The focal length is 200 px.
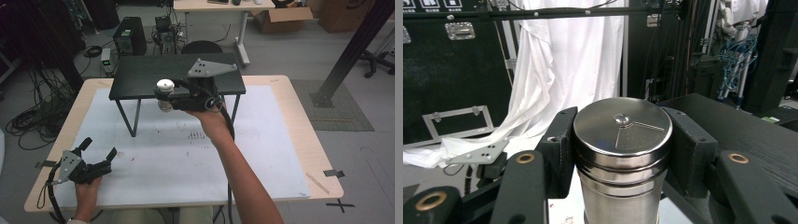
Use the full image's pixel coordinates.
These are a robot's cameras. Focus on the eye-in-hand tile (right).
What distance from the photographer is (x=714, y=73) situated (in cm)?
187.4

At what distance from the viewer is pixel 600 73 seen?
181.4 centimetres

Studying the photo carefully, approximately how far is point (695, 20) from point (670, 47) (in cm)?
88.4

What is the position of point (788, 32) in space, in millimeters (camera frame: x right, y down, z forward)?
(1617, -673, 1736)

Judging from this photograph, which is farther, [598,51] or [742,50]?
[742,50]

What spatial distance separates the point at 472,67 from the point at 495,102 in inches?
12.73

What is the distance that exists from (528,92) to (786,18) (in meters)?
2.265

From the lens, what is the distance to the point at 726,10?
2.194 metres

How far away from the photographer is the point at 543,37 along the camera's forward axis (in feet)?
5.092

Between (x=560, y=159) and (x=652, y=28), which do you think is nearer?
(x=560, y=159)

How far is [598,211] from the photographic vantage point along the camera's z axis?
0.278 feet

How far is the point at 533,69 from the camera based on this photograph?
5.260 ft

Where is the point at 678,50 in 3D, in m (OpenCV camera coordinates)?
(0.484, -0.372, 1.240)

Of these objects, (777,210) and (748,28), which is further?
(748,28)

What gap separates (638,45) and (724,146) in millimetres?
1837

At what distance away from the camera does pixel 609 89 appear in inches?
74.13

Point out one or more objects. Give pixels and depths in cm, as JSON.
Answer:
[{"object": "shiny metal shaker", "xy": [622, 154], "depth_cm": 7.0}]

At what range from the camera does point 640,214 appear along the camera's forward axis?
0.083 meters
